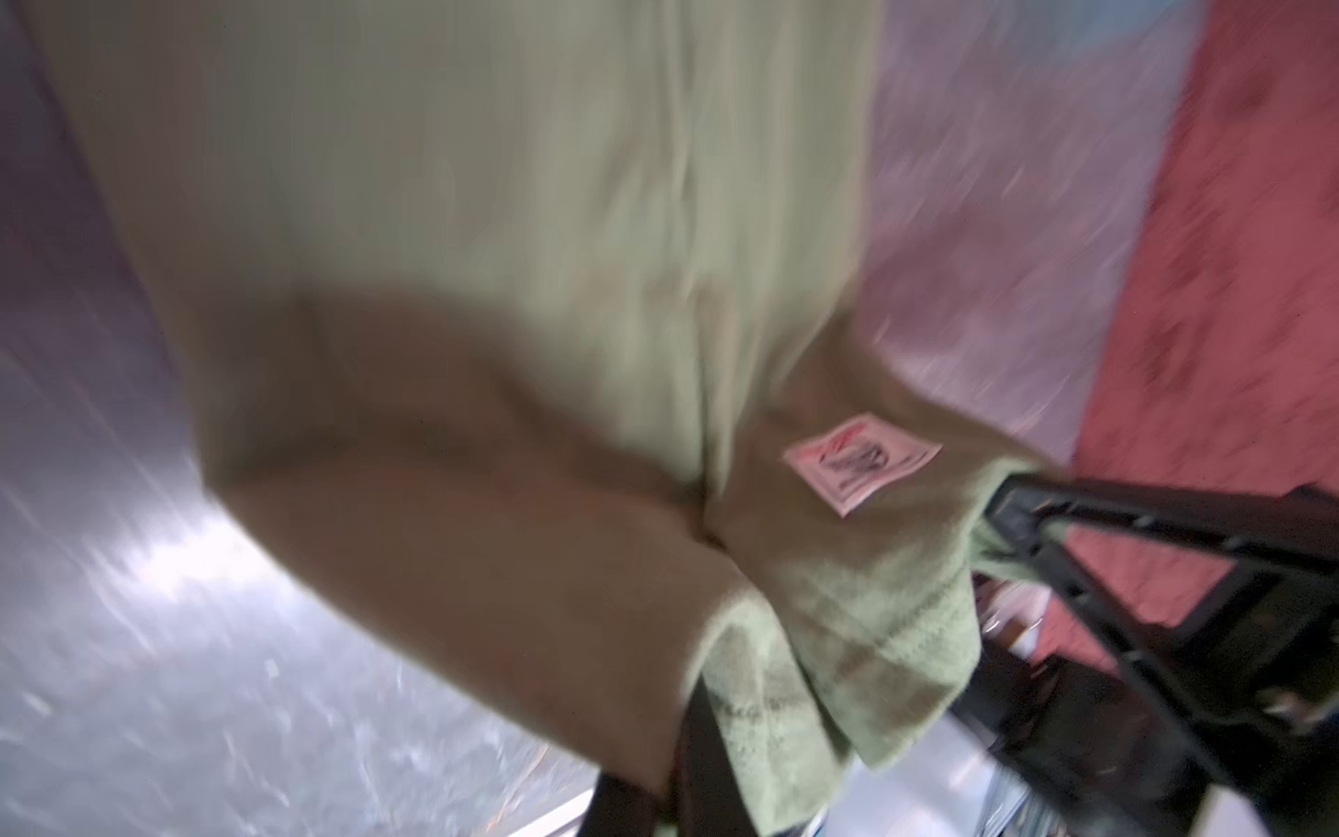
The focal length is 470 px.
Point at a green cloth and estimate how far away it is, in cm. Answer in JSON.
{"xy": [490, 231], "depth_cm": 13.4}
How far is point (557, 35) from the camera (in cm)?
13.2
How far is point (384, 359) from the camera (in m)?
0.128
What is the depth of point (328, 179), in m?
0.112
